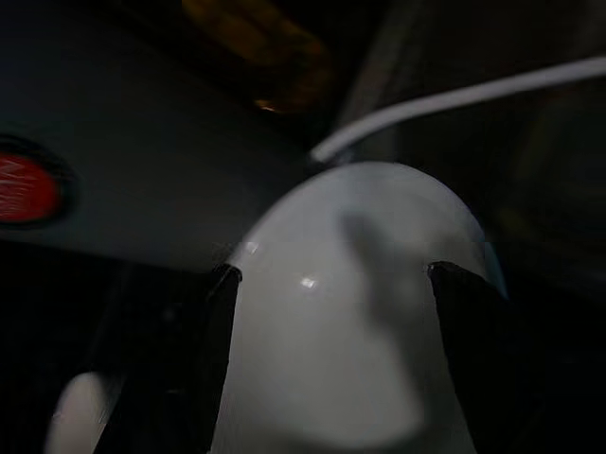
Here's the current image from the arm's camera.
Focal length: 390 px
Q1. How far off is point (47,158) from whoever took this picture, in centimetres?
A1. About 15.2 cm

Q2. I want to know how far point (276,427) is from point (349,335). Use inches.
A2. About 2.0 in

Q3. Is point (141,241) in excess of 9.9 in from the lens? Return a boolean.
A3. False

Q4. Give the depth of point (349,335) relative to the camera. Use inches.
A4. About 6.8 in

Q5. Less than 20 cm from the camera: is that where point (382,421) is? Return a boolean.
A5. True

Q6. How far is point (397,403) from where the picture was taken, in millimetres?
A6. About 164 mm

